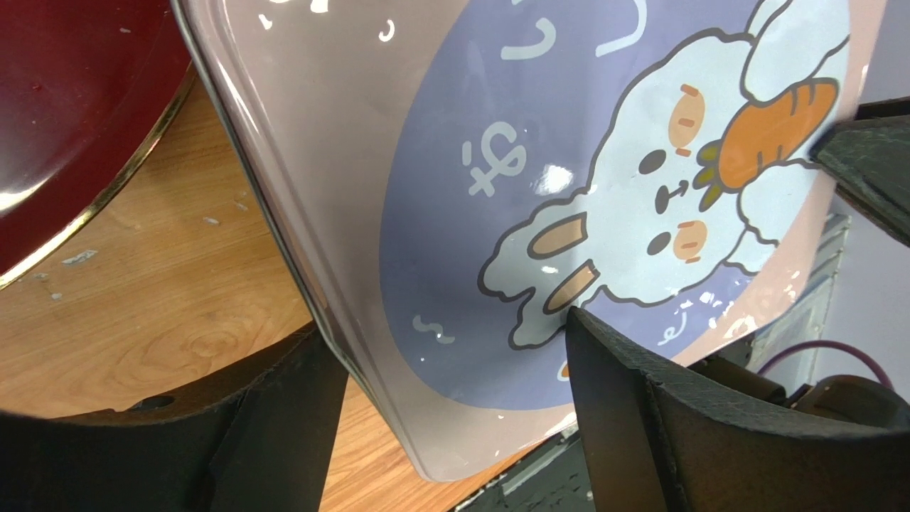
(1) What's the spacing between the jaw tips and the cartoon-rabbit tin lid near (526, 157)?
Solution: Looks like 6.3 centimeters.
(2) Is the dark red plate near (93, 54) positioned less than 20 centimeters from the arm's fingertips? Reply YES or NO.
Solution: YES.
